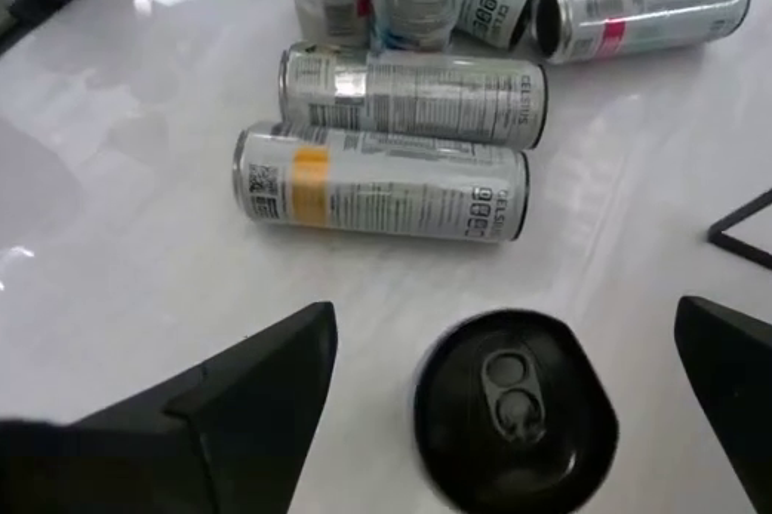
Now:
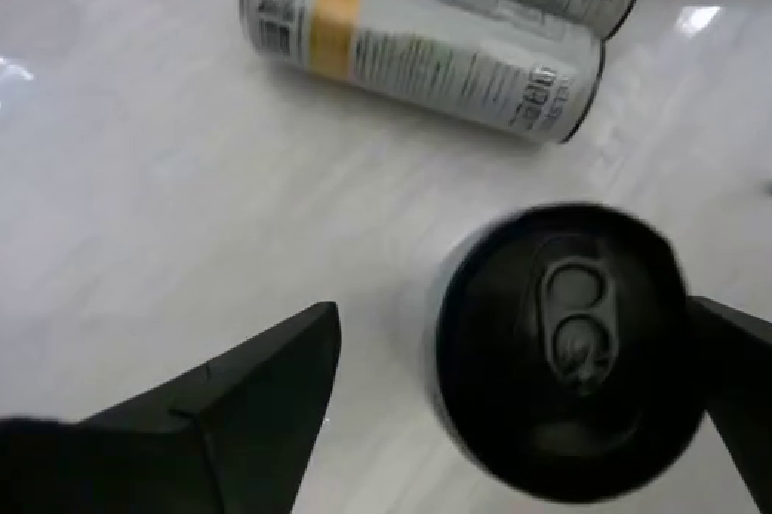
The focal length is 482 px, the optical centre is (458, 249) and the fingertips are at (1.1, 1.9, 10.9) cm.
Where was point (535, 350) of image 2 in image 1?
[485, 419]
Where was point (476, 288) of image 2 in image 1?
[439, 389]
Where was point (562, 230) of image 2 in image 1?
[492, 331]
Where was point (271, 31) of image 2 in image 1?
[262, 203]
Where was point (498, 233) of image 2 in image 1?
[447, 341]
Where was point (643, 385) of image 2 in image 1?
[574, 436]
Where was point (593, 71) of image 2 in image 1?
[522, 182]
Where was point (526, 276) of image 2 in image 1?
[470, 369]
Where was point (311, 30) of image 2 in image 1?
[293, 195]
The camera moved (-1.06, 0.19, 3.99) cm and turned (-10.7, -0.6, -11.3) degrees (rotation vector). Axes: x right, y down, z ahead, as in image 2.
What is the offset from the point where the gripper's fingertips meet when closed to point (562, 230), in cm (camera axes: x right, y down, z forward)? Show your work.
Match in image 1: (492, 331)
Lens distortion: small
Corrected for the turn = (492, 331) rotated by (10.7, 0.6, 11.3) degrees = (489, 246)
Disparity in x = 489 − 562 = -73 px
Pixels from centre = 489 − 458 = 31 px
Depth = (focal length × move right − pixels from centre × move ahead) ÷ disparity = (482 × (-1.06) − 31 × 3.99) ÷ (-73) = (-510.92 − 123.69) ÷ (-73) = -634.61 ÷ (-73) = 8.7 cm
Right of the camera = (x − centre x) × depth ÷ focal length = (562 − 458) × 8.7 ÷ 482 = 1.9 cm
Down from the camera = (y − centre y) × depth ÷ focal length = (230 − 249) × 8.7 ÷ 482 = -0.3 cm
From the fingertips = (right, down, depth) − fingertips = (1.9, -0.3, 8.7) − (1.1, 1.9, 10.9) = (0.8, -2.2, -2.2) cm
Would closing now pinch that exact spot? no
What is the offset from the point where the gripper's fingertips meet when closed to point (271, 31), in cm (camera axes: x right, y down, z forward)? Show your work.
Match in image 1: (262, 203)
Lens distortion: small
Corrected for the turn = (262, 203) rotated by (10.7, 0.6, 11.3) degrees = (282, 71)
Disparity in y = 71 − 31 = 40 px
Pixels from centre = 71 − 249 = -178 px
Depth = (focal length × move down − pixels from centre × move ahead) ÷ disparity = (482 × 0.19 − (-178) × 3.99) ÷ 40 = (91.58 − (-710.22)) ÷ 40 = 801.8 ÷ 40 = 20.0 cm
Right of the camera = (x − centre x) × depth ÷ focal length = (271 − 458) × 20.0 ÷ 482 = -7.8 cm
Down from the camera = (y − centre y) × depth ÷ focal length = (31 − 249) × 20.0 ÷ 482 = -9.0 cm
From the fingertips = (right, down, depth) − fingertips = (-7.8, -9.0, 20.0) − (1.1, 1.9, 10.9) = (-8.9, -10.9, 9.1) cm
Would closing now pinch that exact spot? no
